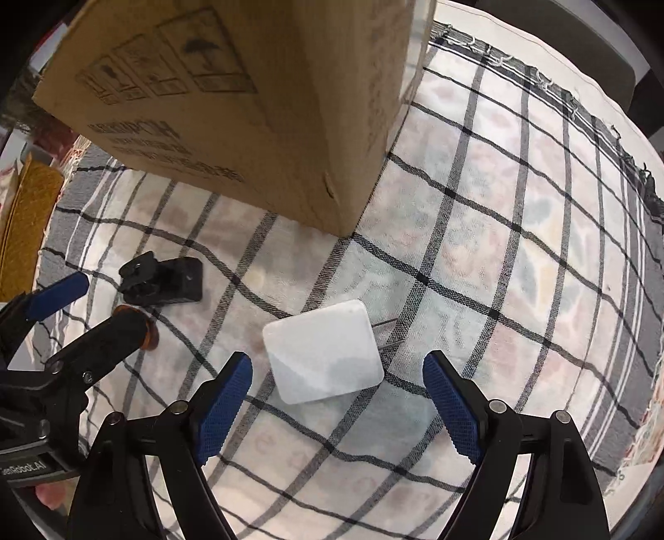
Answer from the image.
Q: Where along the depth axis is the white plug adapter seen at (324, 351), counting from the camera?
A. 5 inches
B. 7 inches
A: A. 5 inches
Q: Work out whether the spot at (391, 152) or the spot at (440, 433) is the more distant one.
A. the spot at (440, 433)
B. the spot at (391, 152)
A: B. the spot at (391, 152)
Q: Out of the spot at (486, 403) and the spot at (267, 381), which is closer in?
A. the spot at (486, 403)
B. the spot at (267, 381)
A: A. the spot at (486, 403)
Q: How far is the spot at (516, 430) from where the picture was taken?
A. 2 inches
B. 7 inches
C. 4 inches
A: A. 2 inches
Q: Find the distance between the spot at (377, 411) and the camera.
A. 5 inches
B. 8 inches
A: A. 5 inches
